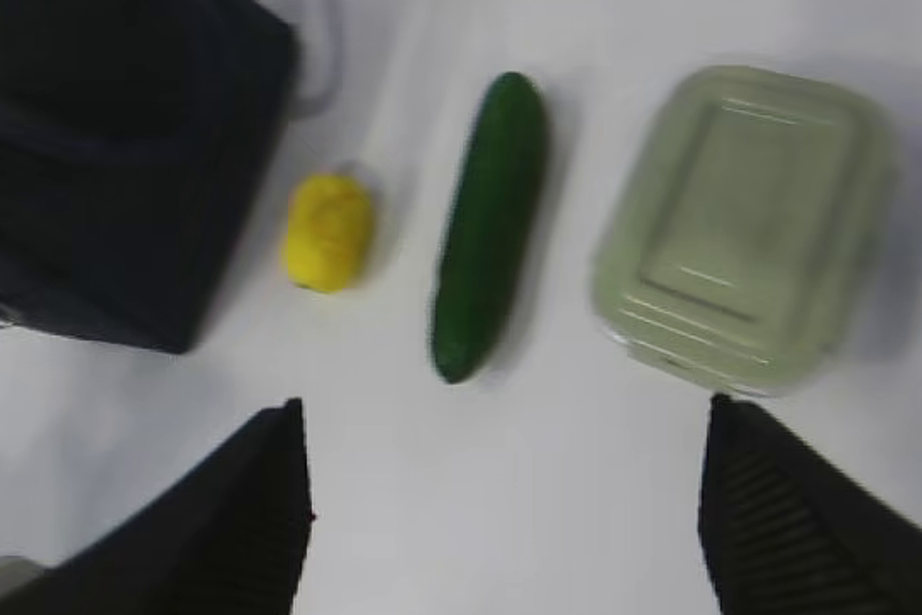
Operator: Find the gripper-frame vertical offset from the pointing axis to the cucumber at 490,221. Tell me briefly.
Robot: Shift 7.1 centimeters down.
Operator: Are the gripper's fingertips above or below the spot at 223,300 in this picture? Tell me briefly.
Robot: The gripper's fingertips appear below the spot at 223,300 in the picture.
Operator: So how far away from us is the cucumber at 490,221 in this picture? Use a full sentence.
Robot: Measured from the camera, the cucumber at 490,221 is 41.9 centimeters away.
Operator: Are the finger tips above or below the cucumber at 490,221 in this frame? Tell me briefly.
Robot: The finger tips appear below the cucumber at 490,221 in the frame.
